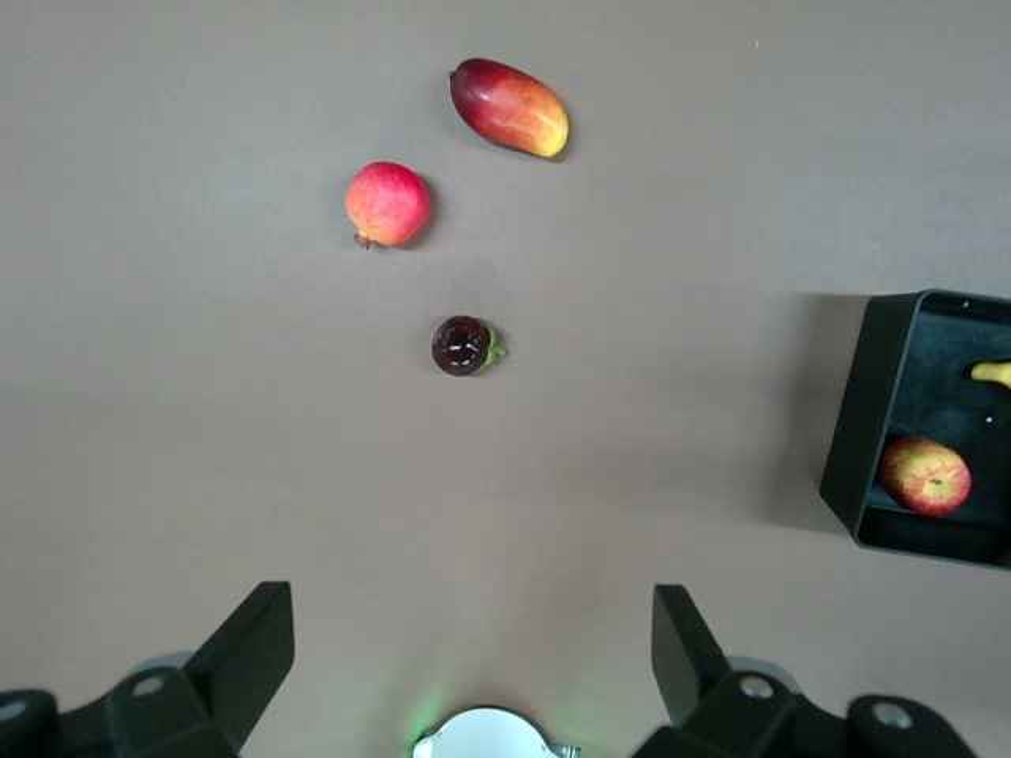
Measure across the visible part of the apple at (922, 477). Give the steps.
Real size ≈ 6.8 cm
Opposite edges: (908, 507), (940, 443)
Size in pixels = sqrt((940 - 908)^2 + (507 - 443)^2) = 72 px
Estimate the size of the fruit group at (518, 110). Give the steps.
Real size ≈ 11.8 cm
Opposite edges: (450, 83), (568, 130)
Size in pixels = sqrt((568 - 450)^2 + (130 - 83)^2) = 127 px
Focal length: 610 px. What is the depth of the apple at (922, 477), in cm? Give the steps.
Distance = focal length * real size / size in pixels = 610 * 6.8 / 72 = 57.6 cm
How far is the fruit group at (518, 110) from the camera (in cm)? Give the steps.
Distance = focal length * real size / size in pixels = 610 * 11.8 / 127 = 56.7 cm
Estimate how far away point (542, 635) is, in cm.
71.9
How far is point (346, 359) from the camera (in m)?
0.673
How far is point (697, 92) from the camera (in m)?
0.596
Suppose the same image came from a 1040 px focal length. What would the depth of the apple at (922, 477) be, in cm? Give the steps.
Distance = focal length * real size / size in pixels = 1040 * 6.8 / 72 = 98.2 cm
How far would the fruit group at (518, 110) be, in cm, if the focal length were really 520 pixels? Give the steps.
Distance = focal length * real size / size in pixels = 520 * 11.8 / 127 = 48.3 cm
